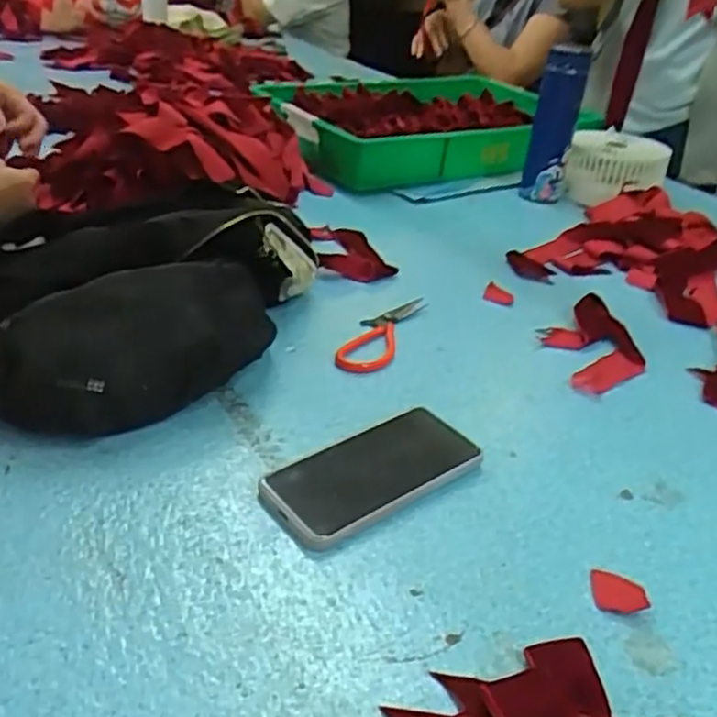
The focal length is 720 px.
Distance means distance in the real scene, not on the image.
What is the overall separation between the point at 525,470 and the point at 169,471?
27.2 centimetres

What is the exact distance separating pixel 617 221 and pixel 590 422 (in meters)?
0.421

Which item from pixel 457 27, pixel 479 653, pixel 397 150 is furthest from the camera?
pixel 457 27

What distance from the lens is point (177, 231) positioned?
0.646 metres

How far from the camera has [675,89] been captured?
3.875 ft

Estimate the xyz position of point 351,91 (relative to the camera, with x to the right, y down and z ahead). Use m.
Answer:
(-0.012, -0.459, 1.234)

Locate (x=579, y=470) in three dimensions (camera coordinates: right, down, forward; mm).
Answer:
(174, 88, 564)

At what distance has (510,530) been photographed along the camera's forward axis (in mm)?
505

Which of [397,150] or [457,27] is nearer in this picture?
[397,150]

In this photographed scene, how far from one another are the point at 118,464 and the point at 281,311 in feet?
0.872

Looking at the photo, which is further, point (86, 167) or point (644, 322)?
point (86, 167)

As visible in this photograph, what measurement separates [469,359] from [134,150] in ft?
1.433

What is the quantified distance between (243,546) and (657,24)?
1056mm

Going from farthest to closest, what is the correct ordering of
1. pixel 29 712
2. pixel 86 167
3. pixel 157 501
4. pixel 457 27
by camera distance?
pixel 457 27, pixel 86 167, pixel 157 501, pixel 29 712

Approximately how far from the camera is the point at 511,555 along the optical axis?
485mm

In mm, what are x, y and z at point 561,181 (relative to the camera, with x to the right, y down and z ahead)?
(304, -265, 1075)

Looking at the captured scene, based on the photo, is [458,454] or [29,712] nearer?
[29,712]

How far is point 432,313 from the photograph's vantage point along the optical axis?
2.488ft

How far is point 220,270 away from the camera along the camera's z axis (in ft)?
2.180

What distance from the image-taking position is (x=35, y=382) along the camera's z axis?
0.523 meters

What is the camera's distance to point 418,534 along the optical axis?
49.4 centimetres

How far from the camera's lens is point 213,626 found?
422mm

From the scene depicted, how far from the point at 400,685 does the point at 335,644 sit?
0.044m
